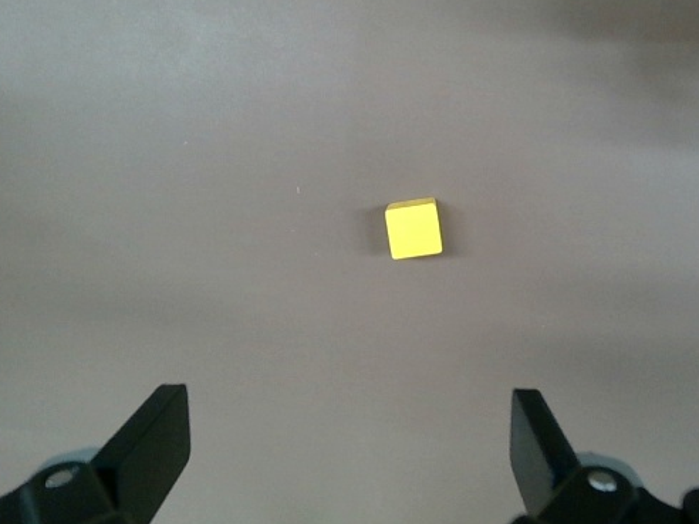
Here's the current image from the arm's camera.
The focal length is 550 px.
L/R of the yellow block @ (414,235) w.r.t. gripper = right
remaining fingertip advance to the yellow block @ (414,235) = 0.369 meters
